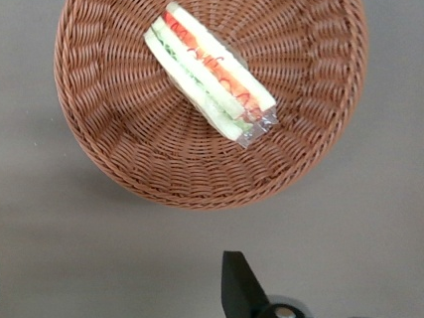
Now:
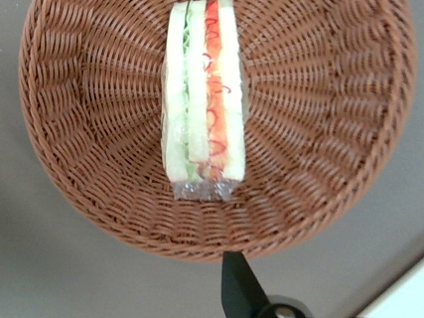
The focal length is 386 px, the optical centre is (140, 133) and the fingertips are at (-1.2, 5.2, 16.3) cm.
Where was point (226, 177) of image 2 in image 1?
[264, 109]
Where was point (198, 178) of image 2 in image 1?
[248, 124]
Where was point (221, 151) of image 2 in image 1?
[249, 97]
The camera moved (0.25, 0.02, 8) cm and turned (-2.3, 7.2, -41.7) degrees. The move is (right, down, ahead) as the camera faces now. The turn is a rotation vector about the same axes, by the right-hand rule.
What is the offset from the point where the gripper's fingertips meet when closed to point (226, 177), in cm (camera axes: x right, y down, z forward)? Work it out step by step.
In image 1: (264, 109)
Lens distortion: small
Without the rotation = (264, 109) rotated by (2.3, -7.2, 41.7) degrees = (207, 165)
Disparity in x = 207 - 226 = -19 px
Pixels from centre = 207 - 140 = 67 px
Depth = (focal length · move right - pixels from centre · move ahead) / disparity = (386 · 0.25 - 67 · 8) / (-19) = (96.5 - 536) / (-19) = -439.5 / (-19) = 23.1 cm
Right of the camera = (x - centre x) · depth / focal length = (226 - 140) · 23.1 / 386 = 5.1 cm
Down from the camera = (y - centre y) · depth / focal length = (177 - 133) · 23.1 / 386 = 2.6 cm
From the fingertips = (right, down, depth) - fingertips = (5.1, 2.6, 23.1) - (-1.2, 5.2, 16.3) = (6.3, -2.6, 6.8) cm
Would closing now pinch that exact spot? no
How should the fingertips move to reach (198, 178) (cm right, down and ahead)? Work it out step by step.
In image 1: (248, 124)
Lens distortion: small
Without the rotation = (248, 124) rotated by (2.3, -7.2, 41.7) degrees = (186, 166)
Disparity in x = 186 - 198 = -12 px
Pixels from centre = 186 - 140 = 46 px
Depth = (focal length · move right - pixels from centre · move ahead) / disparity = (386 · 0.25 - 46 · 8) / (-12) = (96.5 - 368) / (-12) = -271.5 / (-12) = 22.6 cm
Right of the camera = (x - centre x) · depth / focal length = (198 - 140) · 22.6 / 386 = 3.4 cm
Down from the camera = (y - centre y) · depth / focal length = (178 - 133) · 22.6 / 386 = 2.6 cm
From the fingertips = (right, down, depth) - fingertips = (3.4, 2.6, 22.6) - (-1.2, 5.2, 16.3) = (4.6, -2.6, 6.3) cm
Would closing now pinch that exact spot? no
